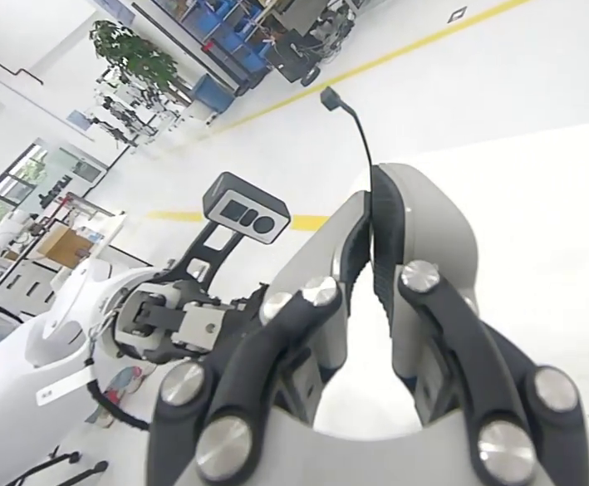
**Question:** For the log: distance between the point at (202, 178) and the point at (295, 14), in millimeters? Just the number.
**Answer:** 2008

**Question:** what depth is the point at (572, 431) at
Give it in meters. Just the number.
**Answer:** 0.060

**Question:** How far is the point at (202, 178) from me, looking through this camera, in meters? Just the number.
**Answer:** 4.209

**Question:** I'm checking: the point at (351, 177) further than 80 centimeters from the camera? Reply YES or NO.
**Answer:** YES

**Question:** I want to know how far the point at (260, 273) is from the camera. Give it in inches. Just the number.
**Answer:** 87.1

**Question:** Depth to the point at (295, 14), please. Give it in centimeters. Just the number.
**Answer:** 364.7

